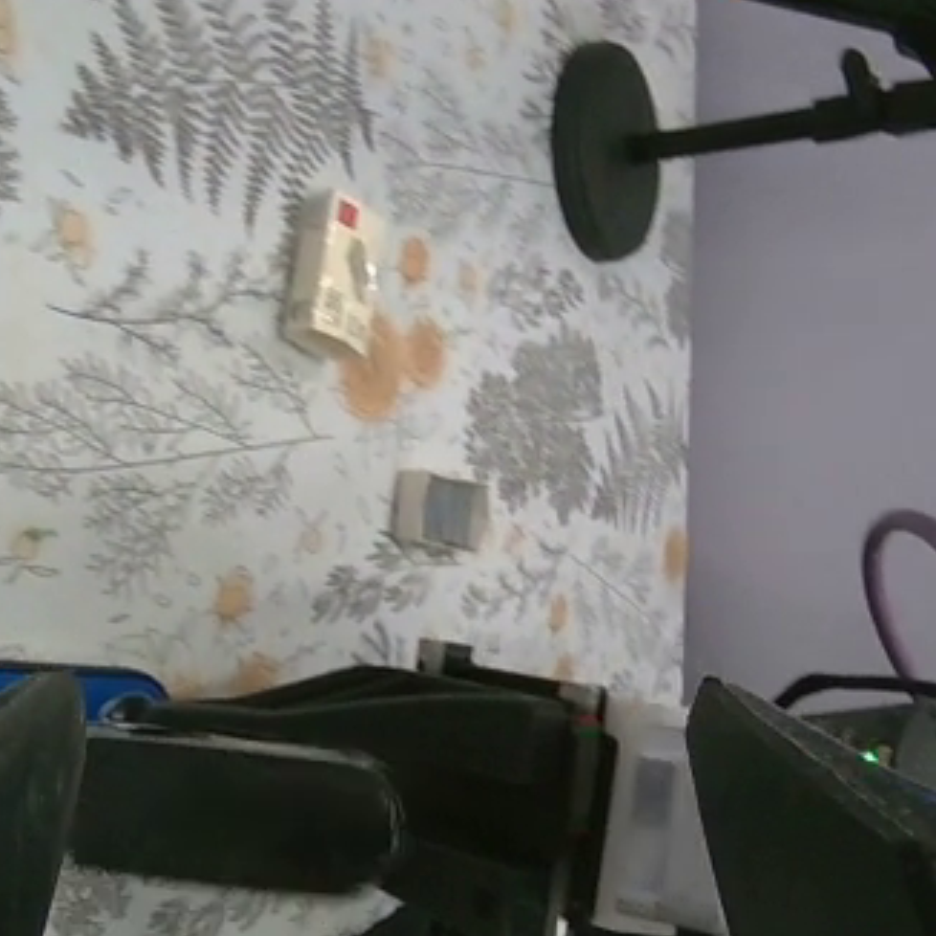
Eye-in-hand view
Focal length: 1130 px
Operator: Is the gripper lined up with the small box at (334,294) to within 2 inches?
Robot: No.
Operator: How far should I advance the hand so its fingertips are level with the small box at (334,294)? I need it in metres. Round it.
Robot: 0.25
